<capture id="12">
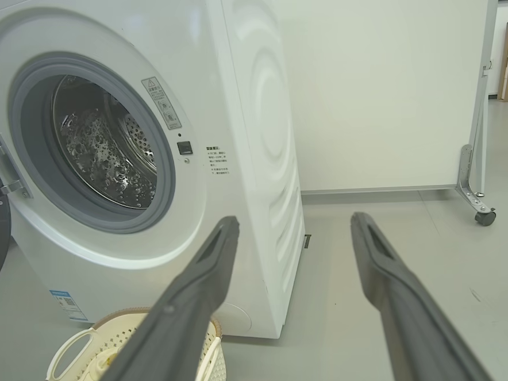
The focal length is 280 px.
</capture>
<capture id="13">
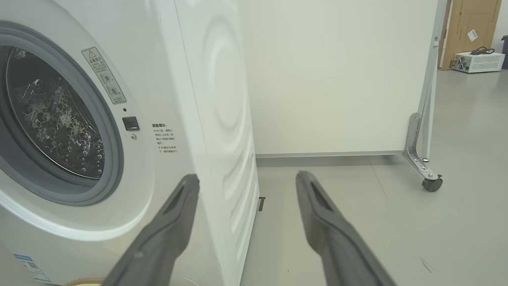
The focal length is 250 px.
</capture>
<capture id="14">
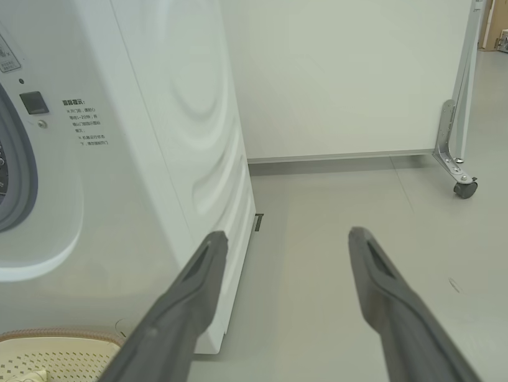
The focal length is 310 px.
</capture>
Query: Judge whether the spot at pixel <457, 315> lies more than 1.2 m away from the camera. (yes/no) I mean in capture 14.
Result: No
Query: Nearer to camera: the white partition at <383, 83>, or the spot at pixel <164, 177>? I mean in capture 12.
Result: spot at pixel <164, 177>
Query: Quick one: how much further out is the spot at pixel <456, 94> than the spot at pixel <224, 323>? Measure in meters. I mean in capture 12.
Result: 0.214
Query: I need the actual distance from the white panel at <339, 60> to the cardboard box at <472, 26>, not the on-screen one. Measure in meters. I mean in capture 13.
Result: 2.591
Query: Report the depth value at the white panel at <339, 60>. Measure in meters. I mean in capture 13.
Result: 0.885
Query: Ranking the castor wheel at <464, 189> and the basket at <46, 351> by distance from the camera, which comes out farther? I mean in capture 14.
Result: castor wheel
